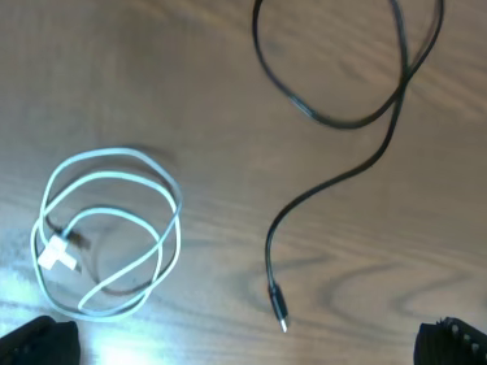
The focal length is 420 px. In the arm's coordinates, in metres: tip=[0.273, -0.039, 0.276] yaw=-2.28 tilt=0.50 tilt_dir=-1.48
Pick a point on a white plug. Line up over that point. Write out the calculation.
White plug: at (55, 255)
Going straight down, the gripper lands at: (130, 197)
Error right in the picture ≈ -0.062 m
Error up in the picture ≈ -0.045 m
Picture right, in the arm's axes = (cos(yaw), sin(yaw)) = (cos(-2.28), sin(-2.28)) = (-0.651, -0.759)
Picture up, in the arm's axes = (-sin(yaw), cos(yaw)) = (0.759, -0.651)
Move = error right * picture right + error up * picture up = -0.062 * (-0.651, -0.759) + (-0.045) * (0.759, -0.651) = (0.006, 0.076) m
Target = tip + move = (0.273, -0.039) + (0.006, 0.076) = (0.279, 0.037) m
Distance to move = sqrt(0.006^2 + 0.076^2) = 0.076 m
Lined up before the move (within 0.02 m)? 0.076 >= 0.02, so no
